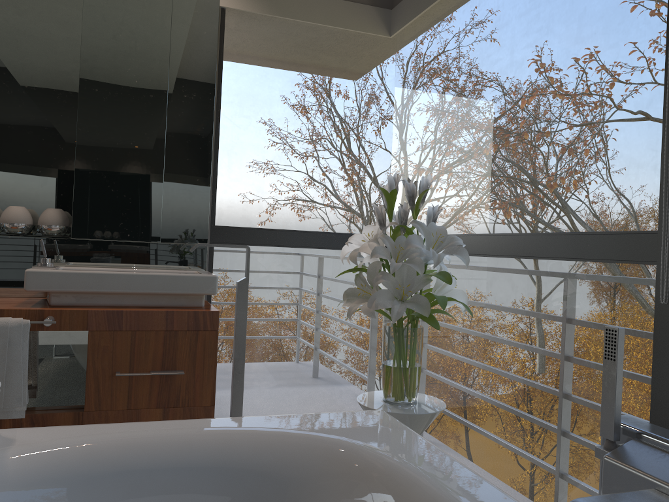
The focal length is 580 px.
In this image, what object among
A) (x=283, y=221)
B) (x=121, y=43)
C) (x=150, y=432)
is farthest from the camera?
(x=283, y=221)

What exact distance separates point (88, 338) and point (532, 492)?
57053 mm

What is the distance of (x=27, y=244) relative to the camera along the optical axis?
103 inches

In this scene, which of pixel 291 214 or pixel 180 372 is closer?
pixel 180 372

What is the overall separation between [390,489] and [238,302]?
4.98ft

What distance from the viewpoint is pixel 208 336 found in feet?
7.98

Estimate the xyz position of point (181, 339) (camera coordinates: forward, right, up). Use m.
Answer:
(2.40, -0.63, -0.39)

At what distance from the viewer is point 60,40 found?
285 centimetres

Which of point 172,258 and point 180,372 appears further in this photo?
point 172,258

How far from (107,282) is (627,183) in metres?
2.88

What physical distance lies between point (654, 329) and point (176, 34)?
242cm

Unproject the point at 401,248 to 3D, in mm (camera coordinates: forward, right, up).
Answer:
(1901, 220, -12)

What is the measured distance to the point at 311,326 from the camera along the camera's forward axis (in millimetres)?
8628

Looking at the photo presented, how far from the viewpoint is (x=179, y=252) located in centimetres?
284

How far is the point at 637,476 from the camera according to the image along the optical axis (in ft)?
2.88

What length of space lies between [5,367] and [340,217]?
3.99 metres

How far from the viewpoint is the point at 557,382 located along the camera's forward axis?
4906 centimetres

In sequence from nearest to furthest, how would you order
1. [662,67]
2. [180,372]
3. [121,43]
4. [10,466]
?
[10,466], [180,372], [121,43], [662,67]

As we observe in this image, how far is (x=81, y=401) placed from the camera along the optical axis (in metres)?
2.32

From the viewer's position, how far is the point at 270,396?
7.76 m

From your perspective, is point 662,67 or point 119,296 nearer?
point 119,296

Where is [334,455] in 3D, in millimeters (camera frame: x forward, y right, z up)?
(1435, 1, -520)

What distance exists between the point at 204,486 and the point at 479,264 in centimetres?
333
